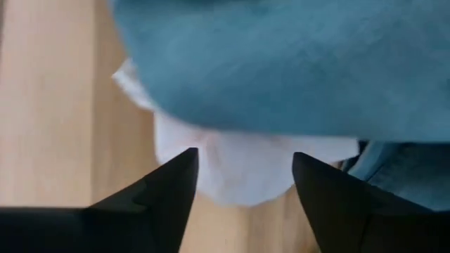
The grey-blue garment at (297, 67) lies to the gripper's right.
